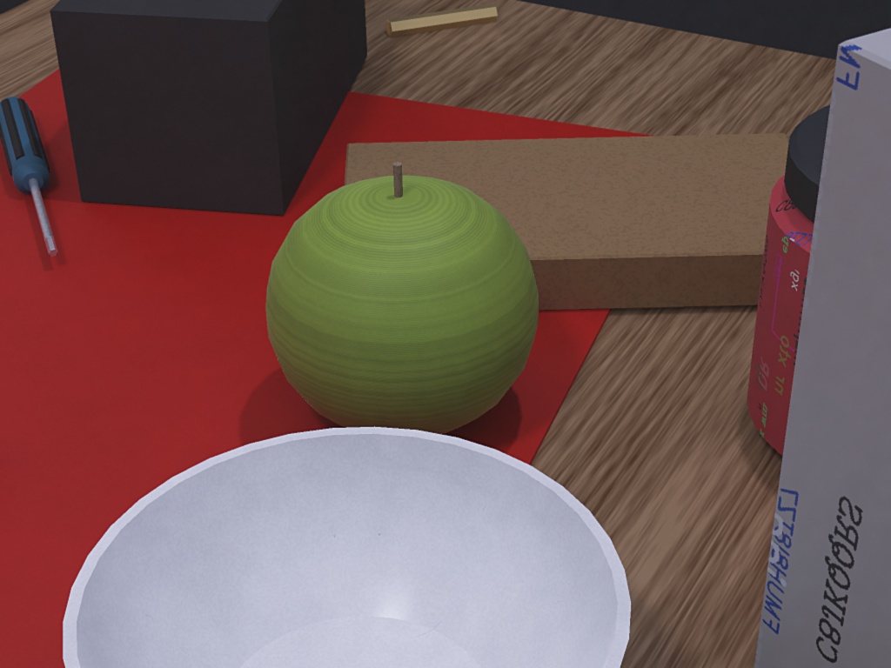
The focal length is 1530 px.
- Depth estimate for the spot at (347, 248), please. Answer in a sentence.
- The depth is 0.427 m.
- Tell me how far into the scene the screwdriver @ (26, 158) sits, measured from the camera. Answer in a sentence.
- It's roughly 0.598 m from the lens.
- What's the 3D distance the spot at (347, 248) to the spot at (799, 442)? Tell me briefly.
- Around 0.172 m.
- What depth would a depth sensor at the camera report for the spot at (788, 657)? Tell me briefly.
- Maybe 0.316 m.
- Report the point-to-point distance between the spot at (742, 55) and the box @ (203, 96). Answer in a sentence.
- It's about 0.276 m.
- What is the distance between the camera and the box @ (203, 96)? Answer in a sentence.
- Its depth is about 0.563 m.
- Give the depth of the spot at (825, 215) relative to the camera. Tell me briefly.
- About 0.265 m from the camera.
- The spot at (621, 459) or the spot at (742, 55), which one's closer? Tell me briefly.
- Looks like the spot at (621, 459).
